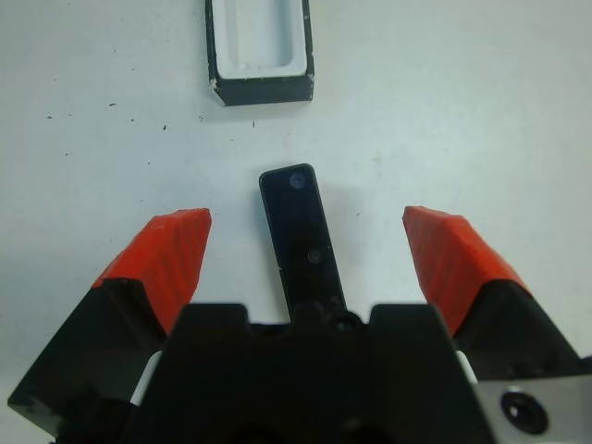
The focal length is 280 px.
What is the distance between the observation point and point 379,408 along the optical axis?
0.141 feet

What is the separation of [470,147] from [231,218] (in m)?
0.135

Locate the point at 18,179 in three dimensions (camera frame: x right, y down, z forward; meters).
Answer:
(-0.152, -0.032, 0.142)

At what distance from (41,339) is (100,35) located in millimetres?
166

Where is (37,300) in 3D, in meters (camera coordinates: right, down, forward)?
(-0.142, 0.032, 0.143)

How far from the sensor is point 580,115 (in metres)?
0.149

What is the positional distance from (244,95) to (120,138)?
0.230ft

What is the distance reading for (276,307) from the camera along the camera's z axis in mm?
148

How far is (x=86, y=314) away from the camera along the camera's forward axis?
0.063 m

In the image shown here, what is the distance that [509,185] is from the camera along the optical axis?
150 millimetres

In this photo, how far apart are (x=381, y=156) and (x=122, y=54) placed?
149 millimetres

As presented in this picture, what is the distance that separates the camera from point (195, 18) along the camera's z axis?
0.483 feet

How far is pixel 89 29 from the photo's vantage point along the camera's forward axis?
0.145m

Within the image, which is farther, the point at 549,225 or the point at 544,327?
the point at 549,225

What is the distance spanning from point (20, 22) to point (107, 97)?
2.82 inches

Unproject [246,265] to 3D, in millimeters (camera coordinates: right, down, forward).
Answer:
(-31, 14, 148)

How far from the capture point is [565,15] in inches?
5.90

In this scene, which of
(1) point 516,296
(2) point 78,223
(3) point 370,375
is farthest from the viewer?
(2) point 78,223

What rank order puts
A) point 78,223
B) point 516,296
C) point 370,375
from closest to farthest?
1. point 370,375
2. point 516,296
3. point 78,223

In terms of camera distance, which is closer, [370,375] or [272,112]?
[370,375]

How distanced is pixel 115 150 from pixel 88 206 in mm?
33

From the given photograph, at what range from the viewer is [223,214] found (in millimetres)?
147

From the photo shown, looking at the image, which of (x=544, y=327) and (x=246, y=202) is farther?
(x=246, y=202)
